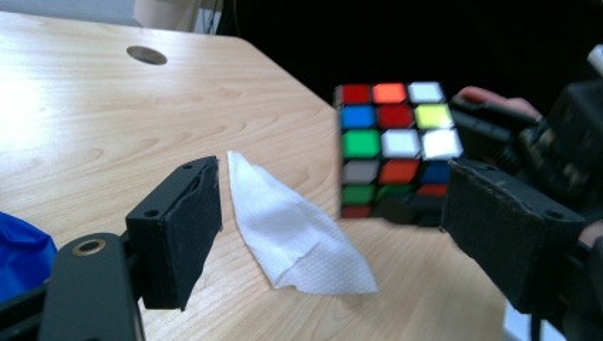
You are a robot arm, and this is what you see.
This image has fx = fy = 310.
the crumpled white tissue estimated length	16cm
